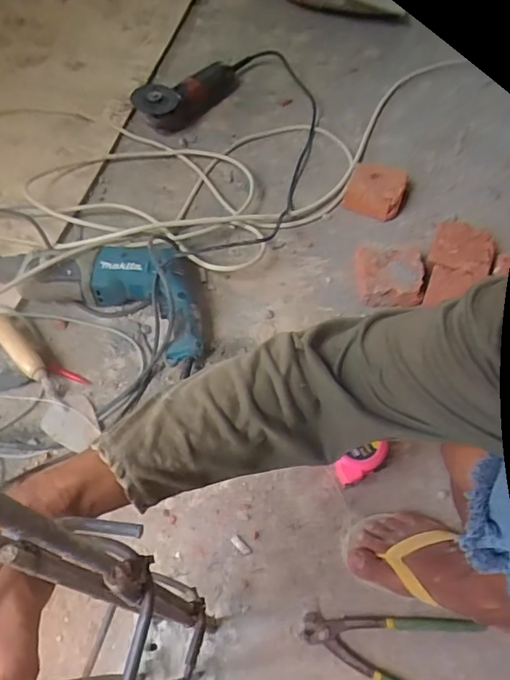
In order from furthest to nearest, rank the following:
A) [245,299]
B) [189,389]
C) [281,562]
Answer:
[245,299]
[281,562]
[189,389]

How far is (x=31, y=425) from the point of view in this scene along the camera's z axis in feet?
2.562

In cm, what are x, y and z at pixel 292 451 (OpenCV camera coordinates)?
(3.0, 8.8, 42.3)

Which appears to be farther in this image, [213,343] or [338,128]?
[338,128]

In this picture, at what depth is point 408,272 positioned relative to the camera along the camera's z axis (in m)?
0.907

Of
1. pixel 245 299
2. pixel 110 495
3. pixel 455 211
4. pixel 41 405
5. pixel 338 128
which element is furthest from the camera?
pixel 338 128

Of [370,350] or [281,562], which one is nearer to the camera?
[370,350]

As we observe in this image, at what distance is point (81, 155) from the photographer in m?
1.030

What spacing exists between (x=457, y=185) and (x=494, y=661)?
0.831m

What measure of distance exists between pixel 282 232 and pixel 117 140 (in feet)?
1.305

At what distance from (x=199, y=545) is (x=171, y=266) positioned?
1.391 ft

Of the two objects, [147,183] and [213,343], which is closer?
[213,343]

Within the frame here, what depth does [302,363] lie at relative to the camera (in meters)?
0.409

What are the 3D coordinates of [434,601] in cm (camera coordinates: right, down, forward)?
(21.7, 31.5, 64.6)

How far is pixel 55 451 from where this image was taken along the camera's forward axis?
2.512ft

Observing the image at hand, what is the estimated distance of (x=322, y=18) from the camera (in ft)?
4.715

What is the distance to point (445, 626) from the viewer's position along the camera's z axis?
26.18 inches

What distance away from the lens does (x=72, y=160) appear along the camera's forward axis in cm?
101.1

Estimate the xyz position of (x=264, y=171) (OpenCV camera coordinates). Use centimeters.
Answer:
(2.0, -34.6, 110.0)

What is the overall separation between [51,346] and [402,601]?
628mm

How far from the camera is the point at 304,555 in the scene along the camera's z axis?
2.318 ft

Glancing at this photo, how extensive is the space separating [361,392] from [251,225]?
646mm

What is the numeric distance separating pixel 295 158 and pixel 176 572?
824 millimetres
